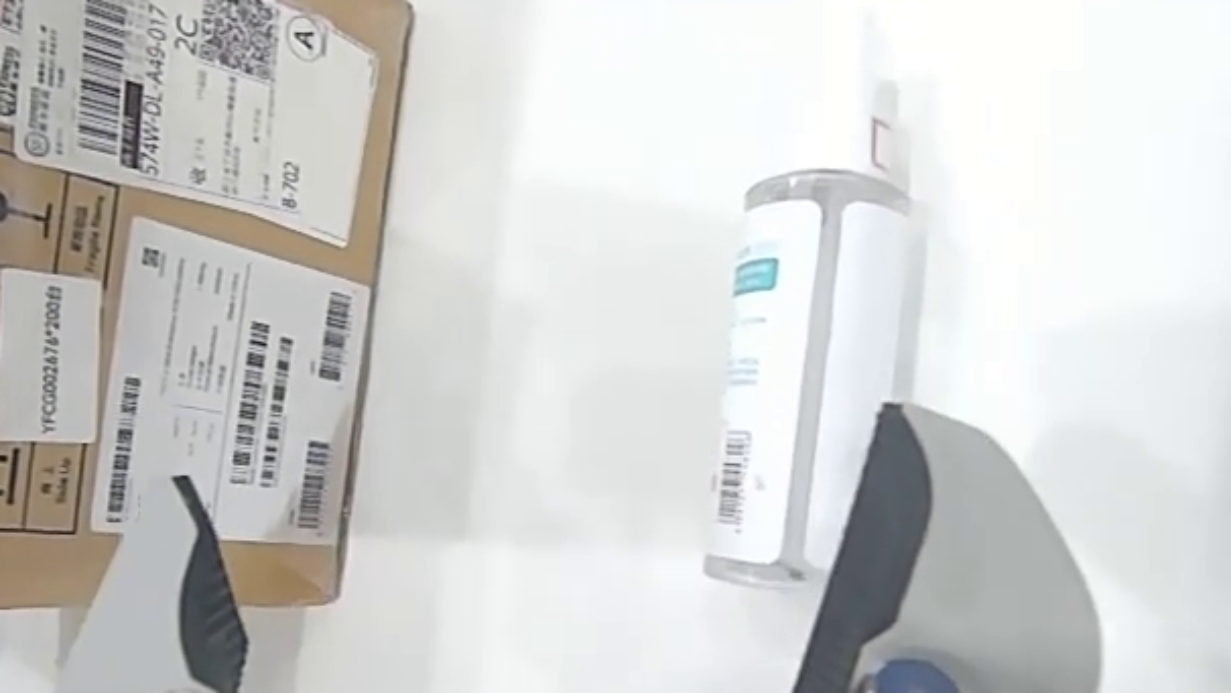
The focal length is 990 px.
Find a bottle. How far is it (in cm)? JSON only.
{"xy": [825, 244], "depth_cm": 22.3}
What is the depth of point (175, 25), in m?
0.309
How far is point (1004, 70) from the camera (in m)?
0.233
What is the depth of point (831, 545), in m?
0.222
